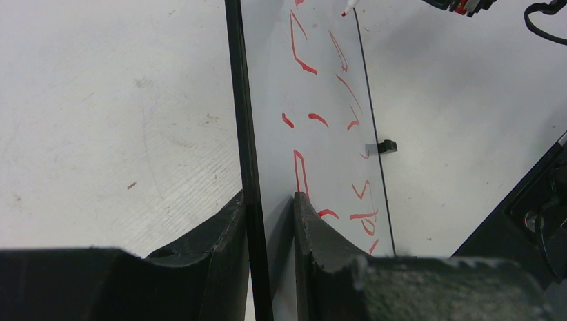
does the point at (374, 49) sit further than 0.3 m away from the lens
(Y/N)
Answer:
Y.
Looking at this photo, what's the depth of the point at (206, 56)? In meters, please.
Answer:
0.386
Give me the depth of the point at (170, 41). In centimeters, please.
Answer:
38.2
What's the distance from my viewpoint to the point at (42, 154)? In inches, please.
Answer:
13.5
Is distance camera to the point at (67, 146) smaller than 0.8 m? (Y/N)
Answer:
Y.
